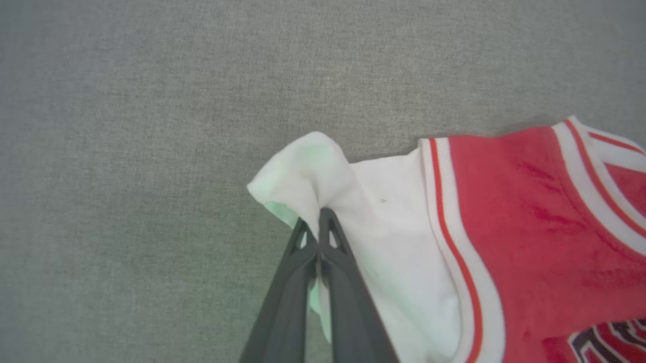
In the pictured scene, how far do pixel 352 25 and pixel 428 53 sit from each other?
5.3cm

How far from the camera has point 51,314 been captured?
0.135 m

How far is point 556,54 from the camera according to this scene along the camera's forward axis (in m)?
0.166

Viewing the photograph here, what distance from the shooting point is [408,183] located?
5.59 inches

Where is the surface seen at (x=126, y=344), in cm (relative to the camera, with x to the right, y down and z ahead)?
(-11.0, 9.7, 13.3)

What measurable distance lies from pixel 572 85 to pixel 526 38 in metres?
0.045

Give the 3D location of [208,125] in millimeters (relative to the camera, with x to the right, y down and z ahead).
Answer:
(-67, -29, 147)

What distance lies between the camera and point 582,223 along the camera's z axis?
0.451 ft

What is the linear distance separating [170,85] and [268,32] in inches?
2.76

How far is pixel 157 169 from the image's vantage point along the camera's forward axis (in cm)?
14.3

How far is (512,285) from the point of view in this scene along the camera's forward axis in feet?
0.431

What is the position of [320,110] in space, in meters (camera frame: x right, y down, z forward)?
(-0.001, -0.039, 0.150)

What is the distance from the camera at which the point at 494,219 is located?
140mm

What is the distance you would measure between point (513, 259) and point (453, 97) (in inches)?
4.02

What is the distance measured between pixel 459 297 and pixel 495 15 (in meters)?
0.191

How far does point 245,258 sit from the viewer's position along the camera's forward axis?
0.451 ft

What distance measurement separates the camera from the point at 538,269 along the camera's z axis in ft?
0.440
